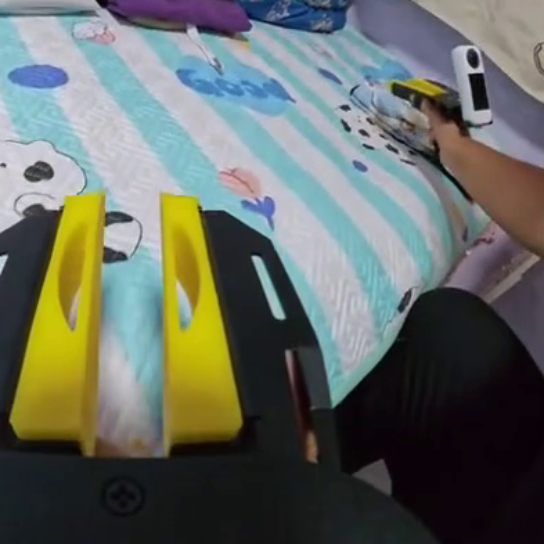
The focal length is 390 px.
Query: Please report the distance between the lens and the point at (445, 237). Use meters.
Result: 0.782 m
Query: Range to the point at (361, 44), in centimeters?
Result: 137.4 cm
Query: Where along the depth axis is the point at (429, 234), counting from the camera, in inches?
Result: 29.0 in
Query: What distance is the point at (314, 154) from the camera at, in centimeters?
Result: 68.8 cm
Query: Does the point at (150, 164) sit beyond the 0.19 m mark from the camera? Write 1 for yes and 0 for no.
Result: 1
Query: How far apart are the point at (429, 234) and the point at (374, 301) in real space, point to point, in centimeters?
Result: 26.4 cm
